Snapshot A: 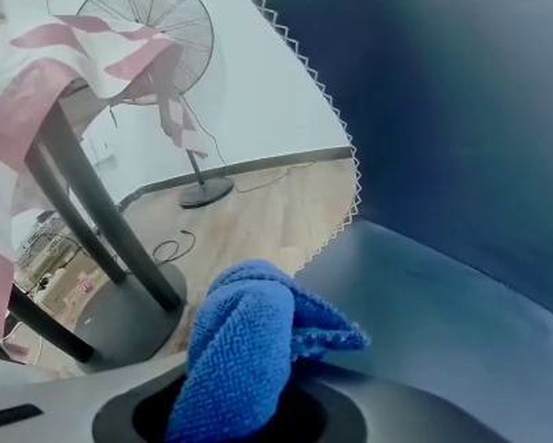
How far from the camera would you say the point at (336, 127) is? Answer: about 142.5 centimeters
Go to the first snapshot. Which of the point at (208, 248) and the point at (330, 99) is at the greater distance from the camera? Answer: the point at (208, 248)
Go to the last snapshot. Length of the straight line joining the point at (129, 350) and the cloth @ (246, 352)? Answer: about 77.2 centimeters
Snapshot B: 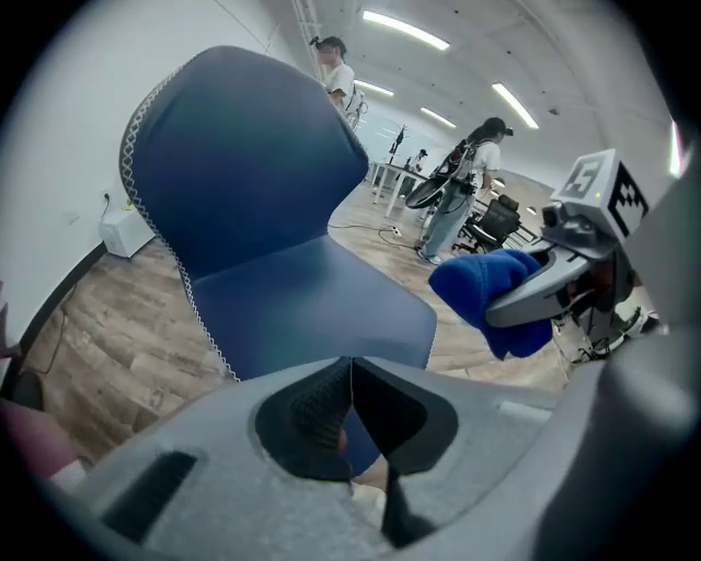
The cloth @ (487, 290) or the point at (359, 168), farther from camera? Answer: the point at (359, 168)
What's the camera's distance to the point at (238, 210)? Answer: about 24.6 centimeters
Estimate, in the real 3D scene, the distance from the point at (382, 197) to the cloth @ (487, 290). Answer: about 394.3 centimeters
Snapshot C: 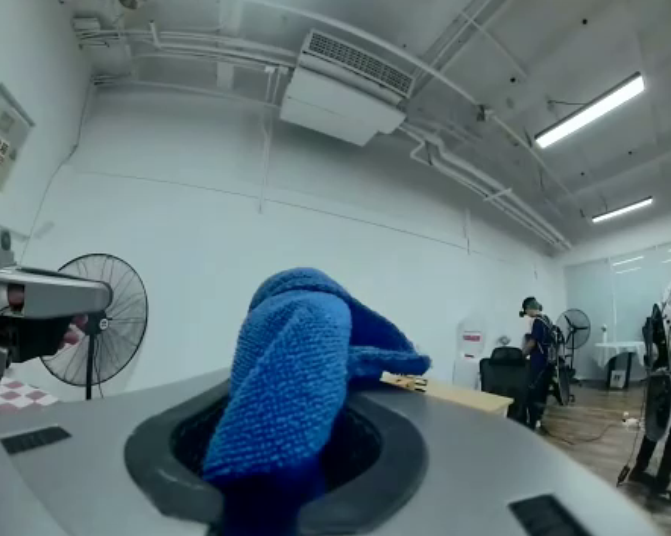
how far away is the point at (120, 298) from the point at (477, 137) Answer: about 387.1 centimeters
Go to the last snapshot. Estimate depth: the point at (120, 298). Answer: about 94.2 centimeters
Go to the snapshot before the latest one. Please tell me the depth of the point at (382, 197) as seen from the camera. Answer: about 355.3 centimeters
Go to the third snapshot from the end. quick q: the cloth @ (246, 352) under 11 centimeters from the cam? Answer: yes
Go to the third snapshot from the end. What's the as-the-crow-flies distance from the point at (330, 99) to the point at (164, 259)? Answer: about 100.2 centimeters
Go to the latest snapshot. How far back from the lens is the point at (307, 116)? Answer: about 167.8 centimeters
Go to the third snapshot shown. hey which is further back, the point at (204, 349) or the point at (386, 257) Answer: the point at (386, 257)
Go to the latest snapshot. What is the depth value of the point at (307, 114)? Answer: about 166.2 centimeters
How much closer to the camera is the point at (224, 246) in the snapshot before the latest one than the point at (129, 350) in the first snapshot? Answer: 25.5 centimeters
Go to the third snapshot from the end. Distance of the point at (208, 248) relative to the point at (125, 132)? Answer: about 140.6 centimeters
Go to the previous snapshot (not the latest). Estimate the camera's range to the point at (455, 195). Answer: about 135.0 centimeters
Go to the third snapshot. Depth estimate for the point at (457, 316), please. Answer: about 261.9 centimeters
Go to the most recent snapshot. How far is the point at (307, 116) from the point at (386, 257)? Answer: about 145.1 centimeters
